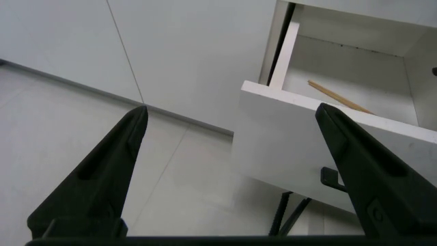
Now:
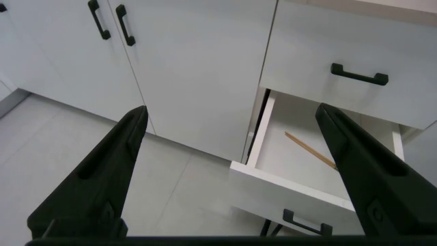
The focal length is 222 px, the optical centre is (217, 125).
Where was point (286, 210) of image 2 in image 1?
[326, 169]
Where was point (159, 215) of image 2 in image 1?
[146, 199]
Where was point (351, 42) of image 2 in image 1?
out of view
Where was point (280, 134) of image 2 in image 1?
[301, 84]
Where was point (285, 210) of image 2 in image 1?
[325, 170]
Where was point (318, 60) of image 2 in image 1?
out of view
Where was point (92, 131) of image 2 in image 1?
[71, 103]
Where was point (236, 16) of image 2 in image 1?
out of view
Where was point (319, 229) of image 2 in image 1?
hidden
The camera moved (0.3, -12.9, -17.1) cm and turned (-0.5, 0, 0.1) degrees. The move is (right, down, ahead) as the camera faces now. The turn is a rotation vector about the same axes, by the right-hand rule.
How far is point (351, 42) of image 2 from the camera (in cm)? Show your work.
In image 1: out of view, so can't triangulate
Depth: about 39.8 cm
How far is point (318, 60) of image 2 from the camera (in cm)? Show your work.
In image 1: out of view, so can't triangulate
Depth: about 44.5 cm
